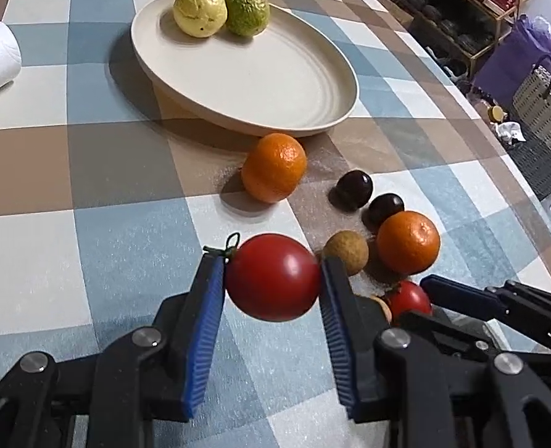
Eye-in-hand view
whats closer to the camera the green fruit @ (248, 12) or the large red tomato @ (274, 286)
large red tomato
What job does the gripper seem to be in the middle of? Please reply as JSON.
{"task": "picking up round fruit from the table, perhaps to put on the plate", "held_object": "red tomato-like fruit"}
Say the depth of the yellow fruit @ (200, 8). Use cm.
26.9
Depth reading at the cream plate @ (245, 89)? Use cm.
28.8
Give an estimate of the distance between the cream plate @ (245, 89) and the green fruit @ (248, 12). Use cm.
7.9
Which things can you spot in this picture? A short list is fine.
Gripper, plate, assorted round fruit, checked tablecloth
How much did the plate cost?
Can't tell from the photo.
